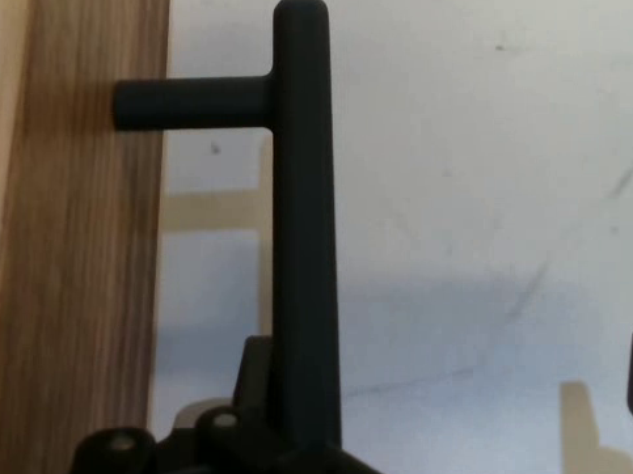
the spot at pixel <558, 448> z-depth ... 22.8 cm
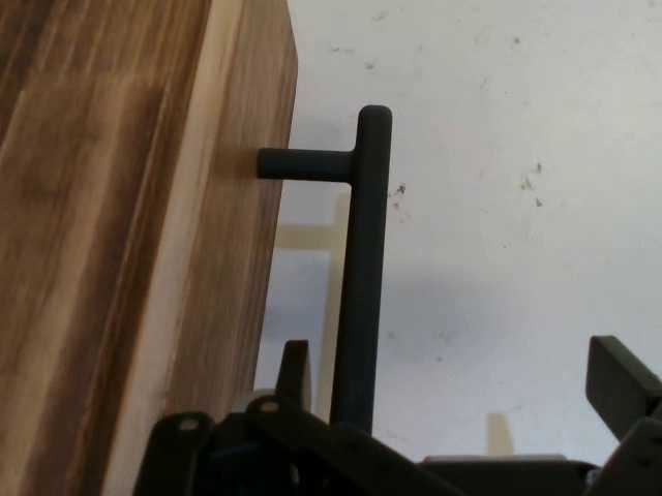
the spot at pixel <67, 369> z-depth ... 16.1 cm
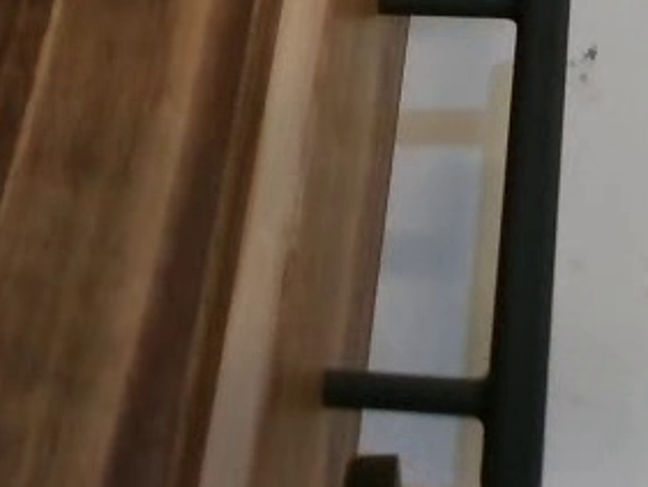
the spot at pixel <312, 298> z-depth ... 33.6 cm
